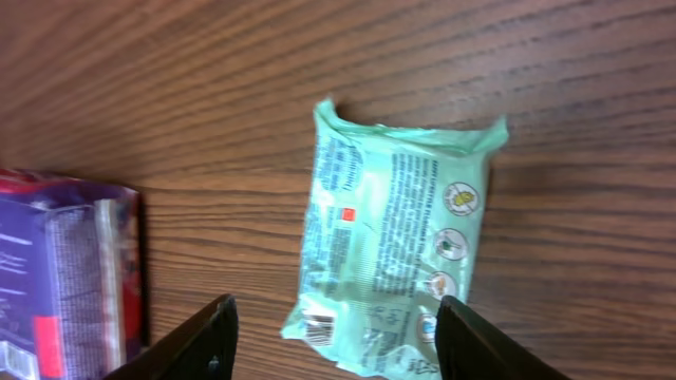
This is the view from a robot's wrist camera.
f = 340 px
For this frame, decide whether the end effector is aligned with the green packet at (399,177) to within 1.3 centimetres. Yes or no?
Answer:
No
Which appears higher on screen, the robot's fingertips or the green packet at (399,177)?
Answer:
The green packet at (399,177)
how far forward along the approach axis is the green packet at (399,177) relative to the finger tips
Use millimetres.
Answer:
54 millimetres
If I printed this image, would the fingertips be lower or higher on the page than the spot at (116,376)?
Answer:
Higher
